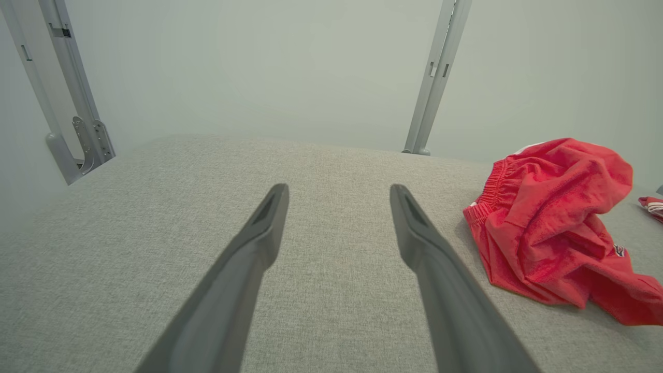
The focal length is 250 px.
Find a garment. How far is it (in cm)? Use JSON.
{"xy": [553, 259], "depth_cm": 21.3}
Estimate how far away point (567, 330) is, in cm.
20.1
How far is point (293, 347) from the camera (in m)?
0.176
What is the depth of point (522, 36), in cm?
65.2
